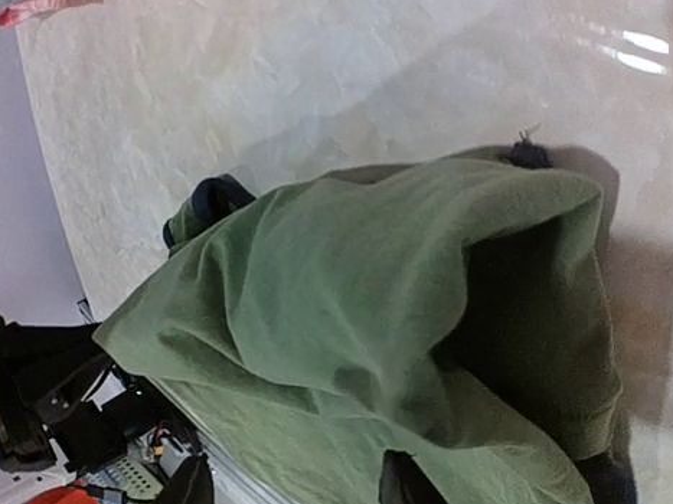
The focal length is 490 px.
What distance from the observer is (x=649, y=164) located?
0.126 metres

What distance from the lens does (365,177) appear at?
0.204 meters

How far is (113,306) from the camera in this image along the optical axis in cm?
55.4

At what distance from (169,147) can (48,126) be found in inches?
10.92

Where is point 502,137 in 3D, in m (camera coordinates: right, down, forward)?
(0.056, -0.038, 0.157)

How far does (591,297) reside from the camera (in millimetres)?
141

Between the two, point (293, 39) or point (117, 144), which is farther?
point (117, 144)

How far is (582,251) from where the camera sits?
0.440ft

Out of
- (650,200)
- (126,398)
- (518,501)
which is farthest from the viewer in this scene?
(126,398)

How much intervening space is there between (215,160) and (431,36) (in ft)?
0.518

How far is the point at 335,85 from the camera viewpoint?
19.3 centimetres

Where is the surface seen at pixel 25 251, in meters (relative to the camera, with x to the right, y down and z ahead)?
(-0.432, 0.004, 0.590)

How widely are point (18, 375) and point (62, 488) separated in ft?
3.165

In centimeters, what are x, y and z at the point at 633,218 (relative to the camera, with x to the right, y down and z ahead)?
(9.4, -0.9, 13.6)

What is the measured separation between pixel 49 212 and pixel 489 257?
0.633m

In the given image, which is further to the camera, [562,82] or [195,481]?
[562,82]

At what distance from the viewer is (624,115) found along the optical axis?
125 mm

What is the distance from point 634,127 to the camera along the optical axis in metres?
0.125

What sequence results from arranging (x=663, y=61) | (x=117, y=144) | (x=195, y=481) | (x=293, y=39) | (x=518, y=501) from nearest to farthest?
(x=195, y=481) < (x=663, y=61) < (x=518, y=501) < (x=293, y=39) < (x=117, y=144)

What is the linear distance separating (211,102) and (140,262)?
8.78 inches

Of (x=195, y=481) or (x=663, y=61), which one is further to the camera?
(x=663, y=61)

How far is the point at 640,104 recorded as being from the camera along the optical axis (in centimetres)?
12.0
